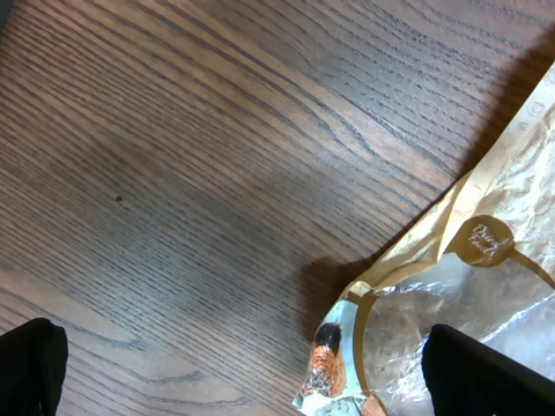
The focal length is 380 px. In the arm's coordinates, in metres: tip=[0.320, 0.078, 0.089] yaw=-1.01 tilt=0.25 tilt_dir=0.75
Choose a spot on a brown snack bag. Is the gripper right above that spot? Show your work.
Brown snack bag: at (491, 270)
Where the gripper would land: (249, 234)
Gap right in the picture ~ 0.105 m
Gap up in the picture ~ -0.006 m
Picture right, in the arm's axes = (cos(yaw), sin(yaw)) = (cos(-1.01), sin(-1.01)) = (0.532, -0.847)
Picture up, in the arm's axes = (-sin(yaw), cos(yaw)) = (0.847, 0.532)
Move = gap right * picture right + gap up * picture up = 0.105 * (0.532, -0.847) + (-0.006) * (0.847, 0.532) = (0.051, -0.092) m
New position = tip + move = (0.320, 0.078) + (0.051, -0.092) = (0.371, -0.014) m
Length of the move = sqrt(0.051**2 + (-0.092)**2) = 0.105 m
Lined up (within 0.02 m)? 0.105 >= 0.02, so no
